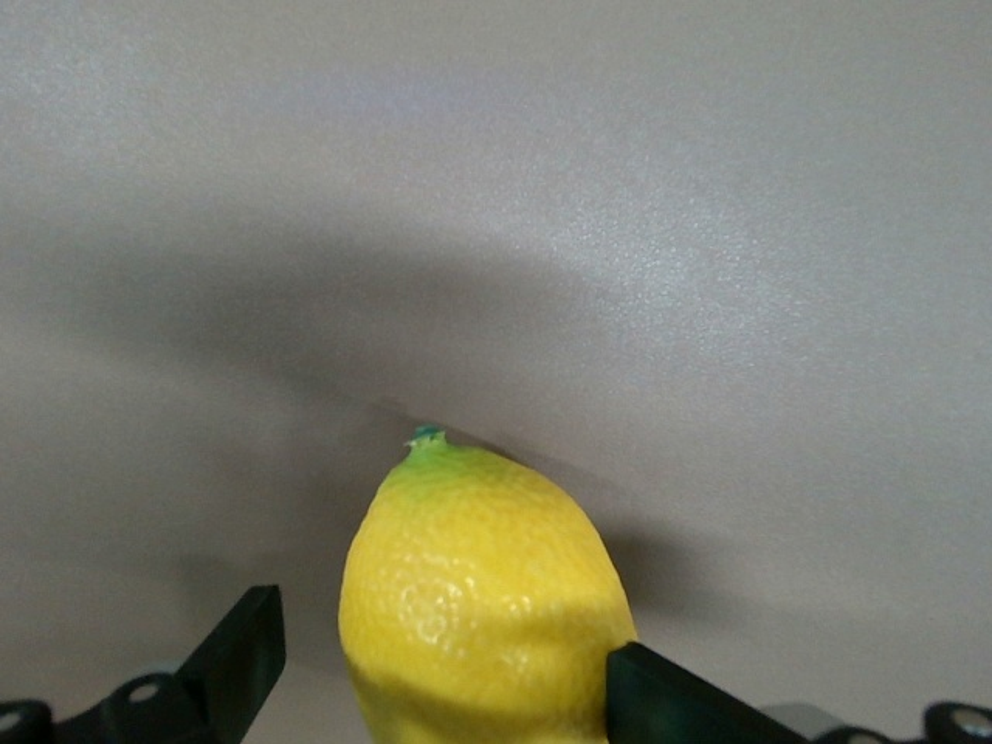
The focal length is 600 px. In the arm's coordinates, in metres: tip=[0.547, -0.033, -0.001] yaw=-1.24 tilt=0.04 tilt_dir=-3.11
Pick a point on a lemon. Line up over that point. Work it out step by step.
Lemon: at (484, 613)
Where the gripper would land: (460, 592)
Gap right in the picture ≈ 0.008 m
Gap up in the picture ≈ 0.023 m, ignoring height (the point only appears below the landing spot because of the viewpoint)
Picture right, in the arm's axes = (cos(yaw), sin(yaw)) = (cos(-1.24), sin(-1.24)) = (0.325, -0.946)
Picture up, in the arm's axes = (-sin(yaw), cos(yaw)) = (0.946, 0.325)
Move = gap right × picture right + gap up × picture up = 0.008 × (0.325, -0.946) + 0.023 × (0.946, 0.325) = (0.024, 0.000) m
New position = tip + move = (0.547, -0.033) + (0.024, 0.000) = (0.571, -0.033) m
Distance to move = √(0.024² + 0.000²) = 0.024 m
Lined up before moving (within 0.02 m)? 0.024 ≥ 0.02, so no
